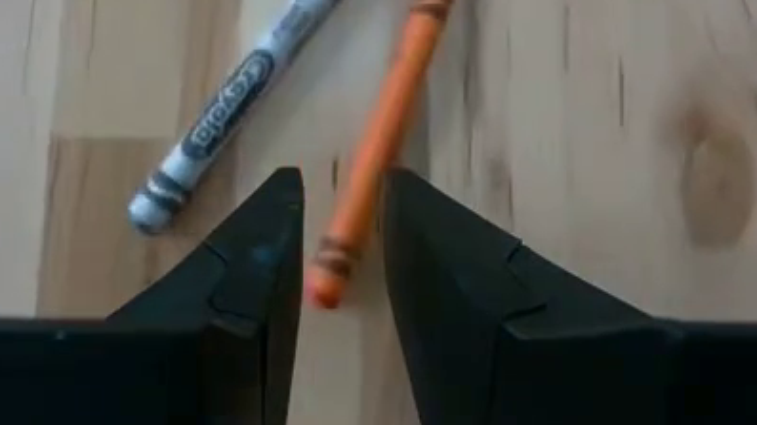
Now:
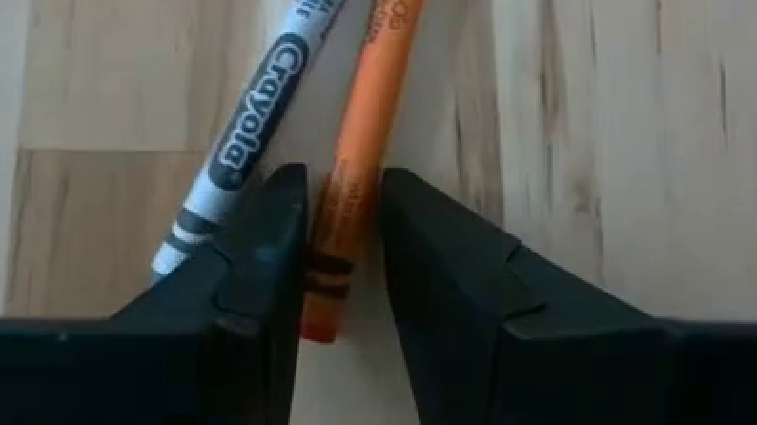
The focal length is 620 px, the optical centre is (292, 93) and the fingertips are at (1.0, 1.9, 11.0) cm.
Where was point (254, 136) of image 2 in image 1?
[221, 122]
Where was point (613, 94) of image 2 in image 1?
[525, 94]
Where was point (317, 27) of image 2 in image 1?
[286, 47]
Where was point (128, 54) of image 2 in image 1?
[134, 63]
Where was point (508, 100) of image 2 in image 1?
[436, 98]
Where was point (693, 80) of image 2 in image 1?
[595, 83]
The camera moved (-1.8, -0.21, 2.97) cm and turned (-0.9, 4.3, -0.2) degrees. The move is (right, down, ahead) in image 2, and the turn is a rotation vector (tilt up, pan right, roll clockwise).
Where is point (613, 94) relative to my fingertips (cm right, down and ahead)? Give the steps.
In image 1: (525, 94)
Lens distortion: small
Without the rotation = (525, 94) rotated by (0.9, -4.3, 0.2) degrees = (473, 85)
Shift in x = 473 - 613 = -140 px
Pixels from centre = 473 - 292 = 181 px
Depth = (focal length * move right - pixels from centre * move ahead) / shift = (620 * (-1.8) - 181 * 2.97) / (-140) = (-1116 - 537.57) / (-140) = -1653.57 / (-140) = 11.8 cm
Right of the camera = (x - centre x) * depth / focal length = (613 - 292) * 11.8 / 620 = 6.1 cm
Down from the camera = (y - centre y) * depth / focal length = (94 - 93) * 11.8 / 620 = 0.0 cm
From the fingertips = (right, down, depth) - fingertips = (6.1, 0.0, 11.8) - (1.0, 1.9, 11.0) = (5.1, -1.9, 0.8) cm
Between the fingers? no
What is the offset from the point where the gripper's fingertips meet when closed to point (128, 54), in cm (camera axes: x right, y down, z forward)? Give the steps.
In image 1: (134, 63)
Lens distortion: small
Without the rotation = (134, 63) rotated by (0.9, -4.3, 0.2) degrees = (83, 52)
Shift in x = 83 - 128 = -45 px
Pixels from centre = 83 - 292 = -209 px
Depth = (focal length * move right - pixels from centre * move ahead) / shift = (620 * (-1.8) - (-209) * 2.97) / (-45) = (-1116 - (-620.73)) / (-45) = -495.27 / (-45) = 11.0 cm
Right of the camera = (x - centre x) * depth / focal length = (128 - 292) * 11.0 / 620 = -2.9 cm
Down from the camera = (y - centre y) * depth / focal length = (54 - 93) * 11.0 / 620 = -0.7 cm
From the fingertips = (right, down, depth) - fingertips = (-2.9, -0.7, 11.0) - (1.0, 1.9, 11.0) = (-3.9, -2.6, 0.0) cm
Between the fingers? no
